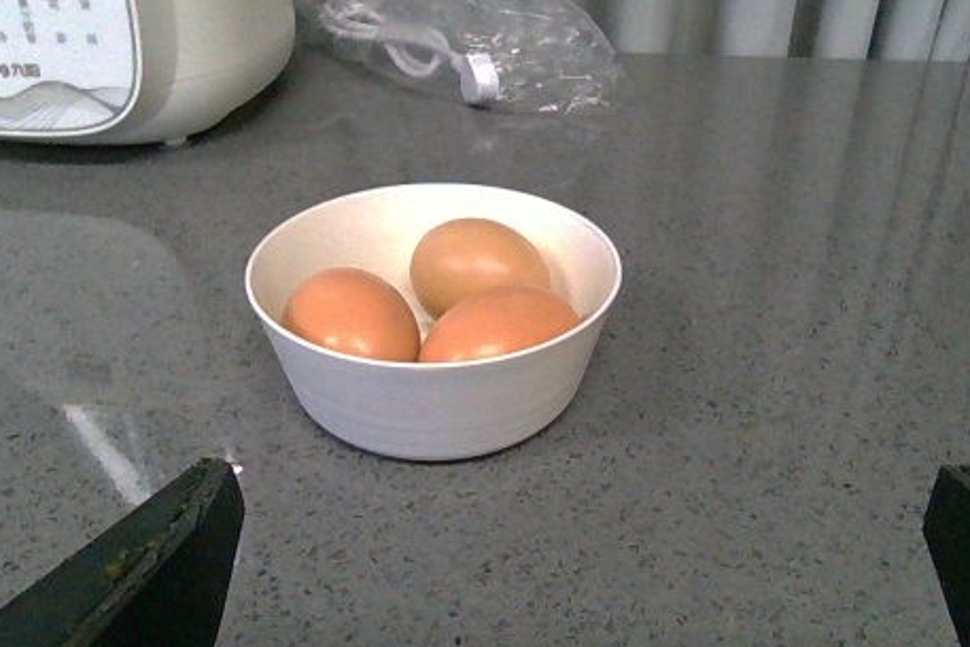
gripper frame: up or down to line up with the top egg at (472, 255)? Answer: down
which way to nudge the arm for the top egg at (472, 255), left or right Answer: left
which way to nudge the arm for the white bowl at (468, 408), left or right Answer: left
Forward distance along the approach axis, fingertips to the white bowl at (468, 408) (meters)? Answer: ~0.110 meters
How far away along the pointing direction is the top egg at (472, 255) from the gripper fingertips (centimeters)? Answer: ~17.8 centimeters
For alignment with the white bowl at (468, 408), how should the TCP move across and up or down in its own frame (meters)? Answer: left 0.017 meters; down 0.073 meters
